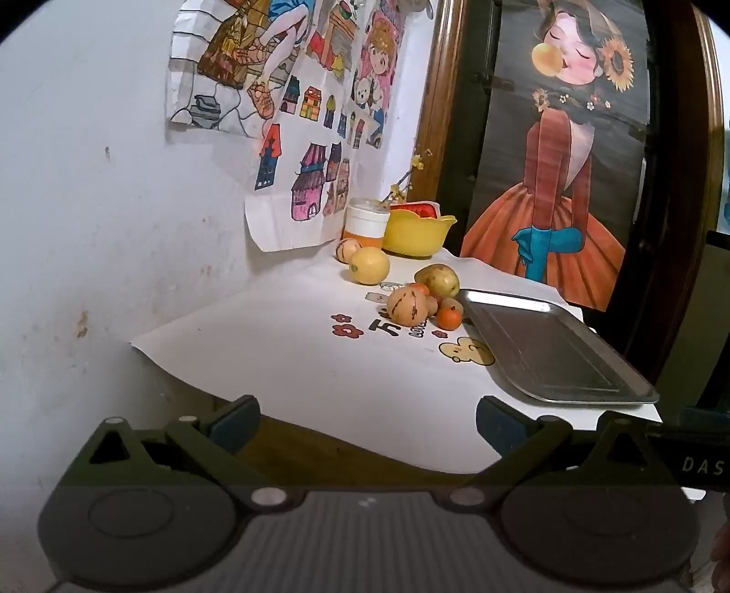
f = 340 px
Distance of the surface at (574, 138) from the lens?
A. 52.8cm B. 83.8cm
B.
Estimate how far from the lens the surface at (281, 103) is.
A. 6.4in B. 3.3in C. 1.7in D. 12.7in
D.
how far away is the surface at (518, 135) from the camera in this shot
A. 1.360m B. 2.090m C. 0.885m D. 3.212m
C.
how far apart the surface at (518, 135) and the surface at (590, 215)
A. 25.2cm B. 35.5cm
B.
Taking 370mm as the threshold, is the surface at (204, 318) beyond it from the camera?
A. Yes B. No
B.
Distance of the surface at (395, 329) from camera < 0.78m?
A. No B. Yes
B.
